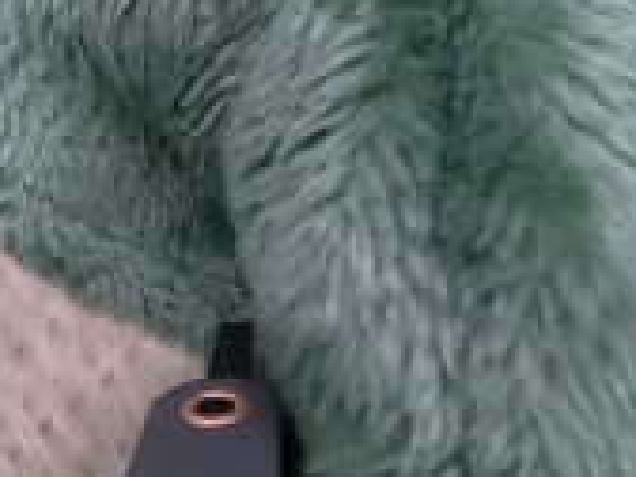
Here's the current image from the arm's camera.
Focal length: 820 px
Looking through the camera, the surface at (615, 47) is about 7.0 cm away.
